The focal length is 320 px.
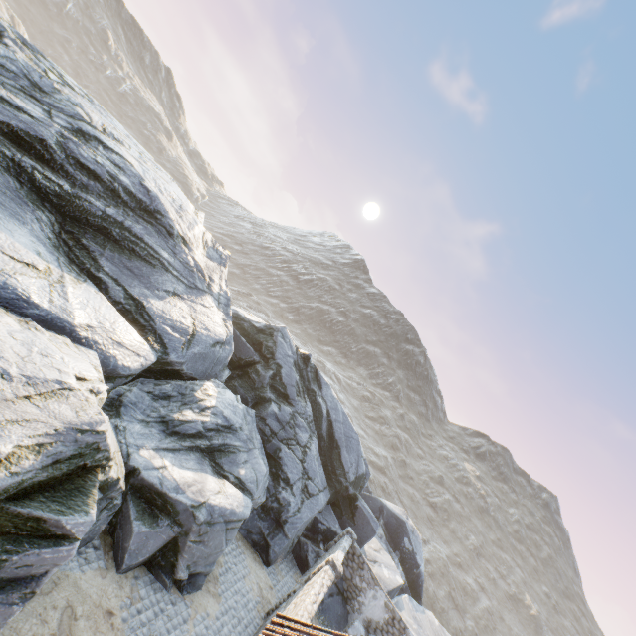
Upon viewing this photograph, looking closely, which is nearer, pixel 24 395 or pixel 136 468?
pixel 24 395

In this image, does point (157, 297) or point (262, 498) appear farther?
point (262, 498)

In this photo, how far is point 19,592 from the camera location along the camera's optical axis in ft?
15.9

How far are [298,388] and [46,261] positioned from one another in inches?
566

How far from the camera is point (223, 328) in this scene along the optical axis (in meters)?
14.9

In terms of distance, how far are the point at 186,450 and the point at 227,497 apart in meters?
2.08

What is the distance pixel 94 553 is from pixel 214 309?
31.7 ft

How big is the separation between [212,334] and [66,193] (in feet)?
22.8

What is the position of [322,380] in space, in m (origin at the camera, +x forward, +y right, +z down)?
(22.74, 0.33, 4.49)

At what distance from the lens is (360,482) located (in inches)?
897

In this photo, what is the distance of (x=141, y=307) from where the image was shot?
11.0 m

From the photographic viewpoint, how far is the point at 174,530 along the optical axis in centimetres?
896

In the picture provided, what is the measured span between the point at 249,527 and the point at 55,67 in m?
23.4

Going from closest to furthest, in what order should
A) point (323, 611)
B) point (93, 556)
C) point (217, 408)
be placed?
1. point (93, 556)
2. point (217, 408)
3. point (323, 611)

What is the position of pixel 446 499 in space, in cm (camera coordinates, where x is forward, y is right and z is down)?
(6340, 2548, 3609)

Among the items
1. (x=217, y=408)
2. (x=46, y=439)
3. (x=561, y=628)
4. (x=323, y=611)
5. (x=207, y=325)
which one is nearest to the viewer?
(x=46, y=439)

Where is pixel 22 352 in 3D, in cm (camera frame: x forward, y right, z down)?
(575, -534, 63)

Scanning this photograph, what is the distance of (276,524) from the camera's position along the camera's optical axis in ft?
49.1

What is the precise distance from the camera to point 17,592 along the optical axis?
15.8ft

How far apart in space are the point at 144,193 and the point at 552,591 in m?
107

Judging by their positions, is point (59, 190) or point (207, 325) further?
point (207, 325)

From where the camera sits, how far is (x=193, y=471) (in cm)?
1040

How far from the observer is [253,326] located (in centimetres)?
2239
